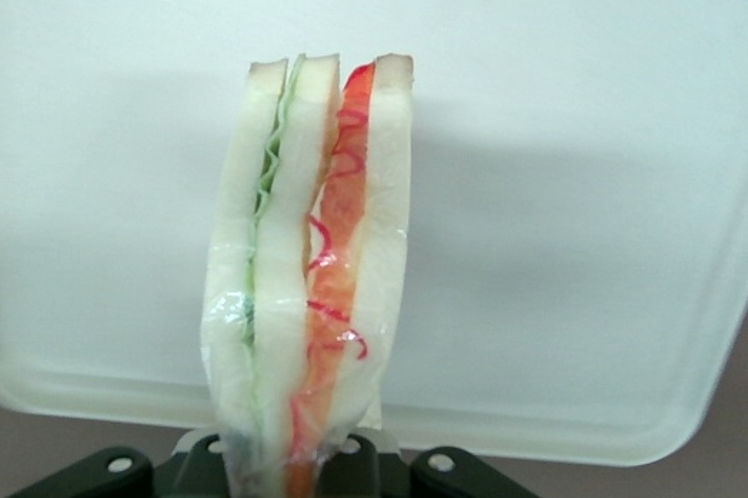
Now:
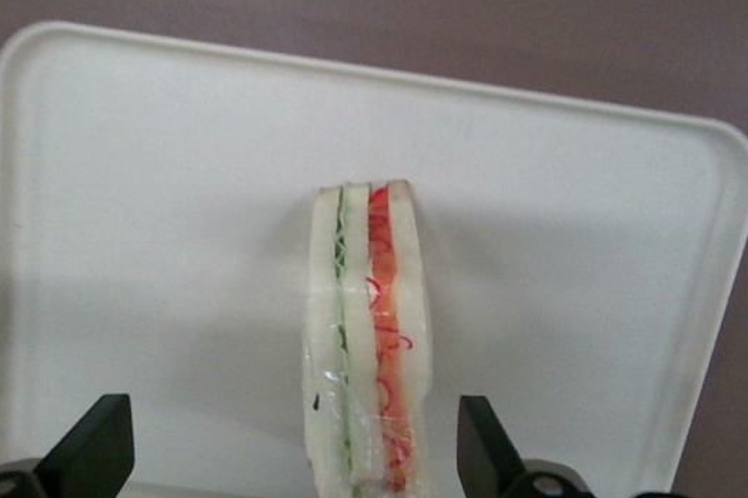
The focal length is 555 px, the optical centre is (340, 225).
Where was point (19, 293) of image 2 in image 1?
[0, 173]
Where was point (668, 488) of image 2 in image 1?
[718, 365]
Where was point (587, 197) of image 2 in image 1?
[652, 38]
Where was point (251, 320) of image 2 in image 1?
hidden
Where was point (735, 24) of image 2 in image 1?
out of view
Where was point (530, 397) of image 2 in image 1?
[577, 272]
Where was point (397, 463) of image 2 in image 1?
moved
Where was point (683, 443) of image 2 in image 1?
[738, 316]
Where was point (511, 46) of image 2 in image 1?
out of view
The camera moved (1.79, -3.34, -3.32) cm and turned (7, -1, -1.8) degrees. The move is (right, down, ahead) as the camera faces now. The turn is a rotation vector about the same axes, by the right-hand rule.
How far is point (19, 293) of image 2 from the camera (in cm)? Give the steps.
Match in image 1: (0, 173)
Lens distortion: small
With the camera's turn undone = (0, 173) rotated by (-7, 1, 1.8) degrees = (16, 231)
Parallax in y = 231 − 293 = -62 px
Pixels from centre = 231 − 225 = 6 px
Depth = (focal length × move down − pixels from centre × move ahead) ÷ parallax = (555 × (-3.34) − 6 × (-3.32)) ÷ (-62) = (-1853.7 − (-19.92)) ÷ (-62) = -1833.78 ÷ (-62) = 29.6 cm
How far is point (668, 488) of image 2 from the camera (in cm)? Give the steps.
Match in image 1: (718, 365)
Lens distortion: small
With the camera's turn undone = (718, 365) rotated by (-7, 1, 1.8) degrees = (743, 455)
Parallax in x = 743 − 668 = 75 px
Pixels from centre = 743 − 340 = 403 px
Depth = (focal length × move right − pixels from centre × move ahead) ÷ parallax = (555 × 1.79 − 403 × (-3.32)) ÷ 75 = (993.45 − (-1337.96)) ÷ 75 = 2331.41 ÷ 75 = 31.1 cm
